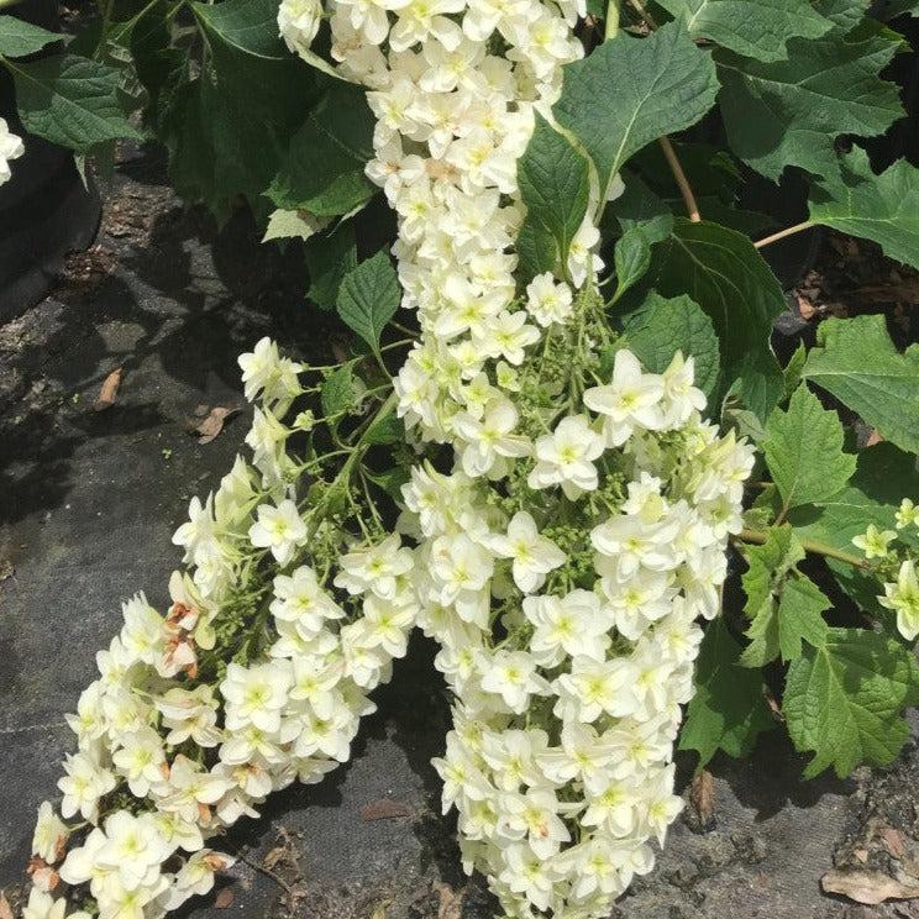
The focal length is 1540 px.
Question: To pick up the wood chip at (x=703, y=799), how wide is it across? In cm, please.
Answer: Best guess: 1.4 cm.

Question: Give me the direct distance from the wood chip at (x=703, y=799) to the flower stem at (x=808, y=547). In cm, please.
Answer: Estimated: 15.9 cm.

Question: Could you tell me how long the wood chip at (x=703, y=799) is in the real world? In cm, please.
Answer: About 3.5 cm, I think.

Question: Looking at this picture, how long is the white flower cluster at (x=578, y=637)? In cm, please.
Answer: Looks like 27.0 cm.

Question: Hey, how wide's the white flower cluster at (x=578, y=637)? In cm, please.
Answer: About 12.9 cm, judging by the image.

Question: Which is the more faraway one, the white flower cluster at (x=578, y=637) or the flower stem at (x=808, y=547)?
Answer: the flower stem

